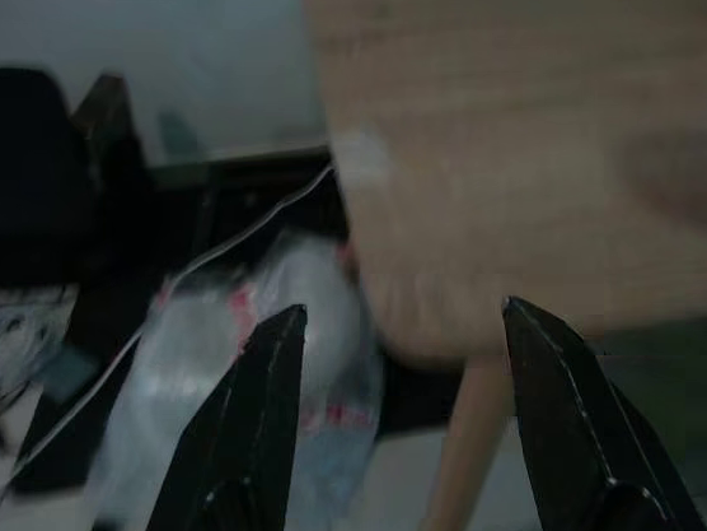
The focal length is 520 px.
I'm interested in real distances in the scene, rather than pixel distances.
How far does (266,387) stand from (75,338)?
117.1 centimetres

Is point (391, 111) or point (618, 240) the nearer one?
point (618, 240)

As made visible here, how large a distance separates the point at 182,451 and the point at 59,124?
106.9cm

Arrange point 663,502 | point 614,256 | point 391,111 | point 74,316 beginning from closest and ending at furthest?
point 663,502
point 614,256
point 391,111
point 74,316

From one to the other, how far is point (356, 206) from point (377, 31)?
0.739 feet

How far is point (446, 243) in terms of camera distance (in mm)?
230

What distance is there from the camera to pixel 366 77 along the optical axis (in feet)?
1.16

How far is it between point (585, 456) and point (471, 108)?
264mm

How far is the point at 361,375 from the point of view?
2.922 ft

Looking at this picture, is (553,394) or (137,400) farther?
(137,400)

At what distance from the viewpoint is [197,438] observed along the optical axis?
7.6 cm

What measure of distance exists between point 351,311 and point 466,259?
60.2 centimetres

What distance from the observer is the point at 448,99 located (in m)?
0.32

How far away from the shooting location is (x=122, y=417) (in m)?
0.78

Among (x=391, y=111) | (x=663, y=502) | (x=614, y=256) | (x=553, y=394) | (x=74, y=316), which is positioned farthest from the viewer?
(x=74, y=316)

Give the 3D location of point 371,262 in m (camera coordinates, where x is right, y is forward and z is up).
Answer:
(0.008, 0.228, 0.001)

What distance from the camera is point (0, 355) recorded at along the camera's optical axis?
1.09 m

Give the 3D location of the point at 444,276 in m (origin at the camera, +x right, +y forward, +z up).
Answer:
(0.038, 0.217, -0.005)

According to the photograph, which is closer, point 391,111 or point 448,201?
point 448,201

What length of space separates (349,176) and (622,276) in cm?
13.9

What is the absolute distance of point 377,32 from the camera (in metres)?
0.41

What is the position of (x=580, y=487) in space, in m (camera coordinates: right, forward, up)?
(0.032, 0.074, -0.031)

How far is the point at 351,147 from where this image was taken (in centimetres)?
29.2
